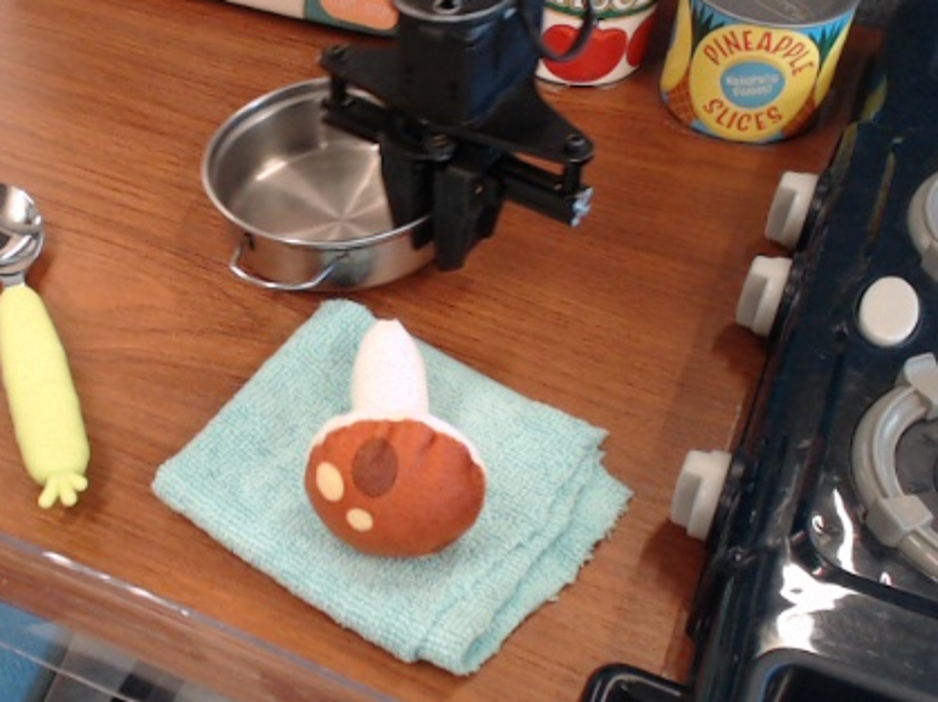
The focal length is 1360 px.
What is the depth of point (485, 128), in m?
0.43
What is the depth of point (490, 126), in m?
0.43
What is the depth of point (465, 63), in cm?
41.8
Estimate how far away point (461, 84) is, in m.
0.42
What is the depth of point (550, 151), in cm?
42.5
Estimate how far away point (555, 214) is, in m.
0.44
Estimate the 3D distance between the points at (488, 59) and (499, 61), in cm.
0.9
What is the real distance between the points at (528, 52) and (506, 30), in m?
0.02
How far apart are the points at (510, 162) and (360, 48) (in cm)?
6.6
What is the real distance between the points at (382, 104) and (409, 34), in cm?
5.1
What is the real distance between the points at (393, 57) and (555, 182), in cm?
7.1
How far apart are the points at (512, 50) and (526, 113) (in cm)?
2.1
